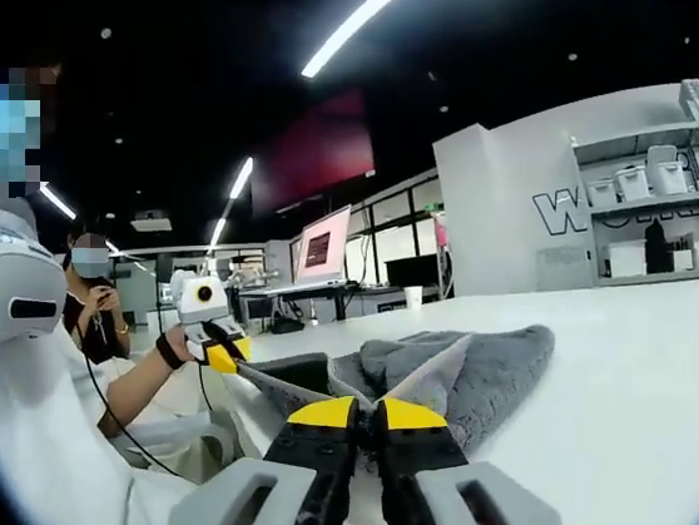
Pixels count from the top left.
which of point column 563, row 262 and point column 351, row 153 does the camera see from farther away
point column 563, row 262
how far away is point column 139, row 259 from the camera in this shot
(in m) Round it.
about 4.9 meters
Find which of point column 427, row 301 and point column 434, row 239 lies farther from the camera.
point column 434, row 239
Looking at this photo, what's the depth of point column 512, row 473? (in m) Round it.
about 0.1 meters
